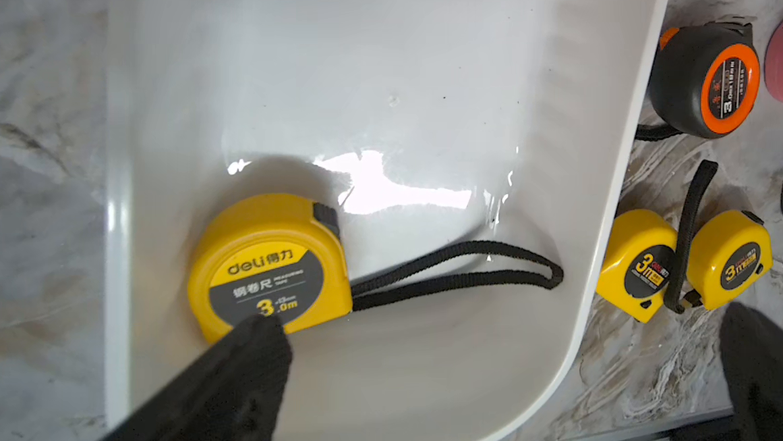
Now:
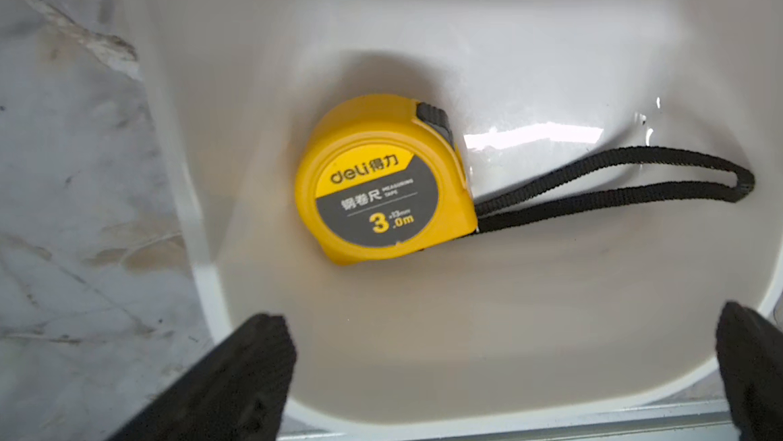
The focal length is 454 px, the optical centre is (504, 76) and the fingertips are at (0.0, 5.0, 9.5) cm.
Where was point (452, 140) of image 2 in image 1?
[340, 235]
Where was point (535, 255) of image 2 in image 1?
[397, 330]
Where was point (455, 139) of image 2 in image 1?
[342, 234]
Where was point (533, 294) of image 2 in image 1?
[393, 365]
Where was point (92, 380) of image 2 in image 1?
out of view
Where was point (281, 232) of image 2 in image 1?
[169, 317]
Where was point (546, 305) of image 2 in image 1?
[404, 374]
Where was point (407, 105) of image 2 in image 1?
[306, 207]
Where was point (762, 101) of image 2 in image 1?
[569, 214]
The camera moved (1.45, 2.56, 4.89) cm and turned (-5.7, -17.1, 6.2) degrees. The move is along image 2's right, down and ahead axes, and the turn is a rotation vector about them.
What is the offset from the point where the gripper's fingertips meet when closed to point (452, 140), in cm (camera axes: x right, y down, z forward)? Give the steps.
In image 1: (340, 235)
Lens distortion: small, but non-square pixels can throw off triangulation
Estimated depth ~ 15.7 cm
Right of the camera ~ -1.8 cm
Down from the camera ~ 2.0 cm
From the fingertips = (right, down, depth) - fingertips = (-1.8, 2.0, 15.7) - (0.0, 5.0, 9.5) = (-1.8, -3.0, 6.2) cm
Between the fingers? no
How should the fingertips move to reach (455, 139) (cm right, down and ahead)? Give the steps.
In image 1: (342, 234)
Lens distortion: small, but non-square pixels can throw off triangulation
Estimated depth ~ 17.6 cm
Right of the camera = (x - centre x) * depth / focal length = (455 - 504) * 17.6 / 454 = -1.9 cm
Down from the camera = (y - centre y) * depth / focal length = (139 - 76) * 17.6 / 454 = 2.4 cm
From the fingertips = (right, down, depth) - fingertips = (-1.9, 2.4, 17.6) - (0.0, 5.0, 9.5) = (-1.9, -2.6, 8.1) cm
Between the fingers? no
